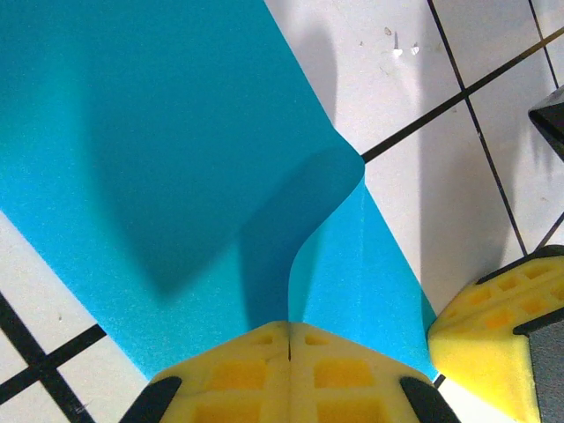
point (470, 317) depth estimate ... 139mm
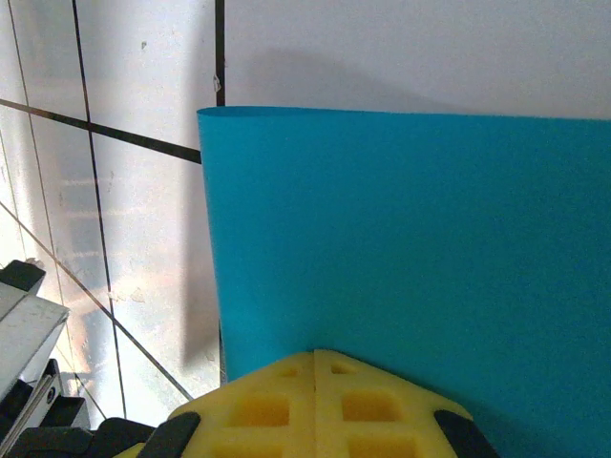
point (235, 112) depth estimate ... 85mm
